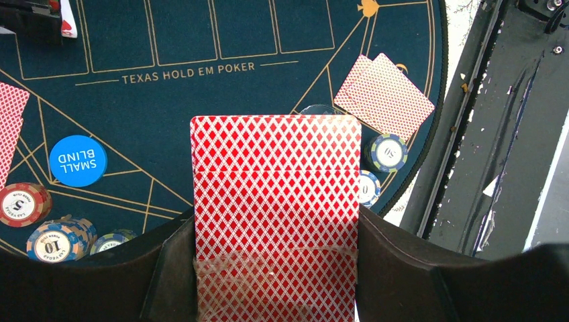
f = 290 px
<question>Jaw opening for the blue disc at (x=78, y=155)? Answer in cm. Format: JSON</question>
<answer>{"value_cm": 5.2}</answer>
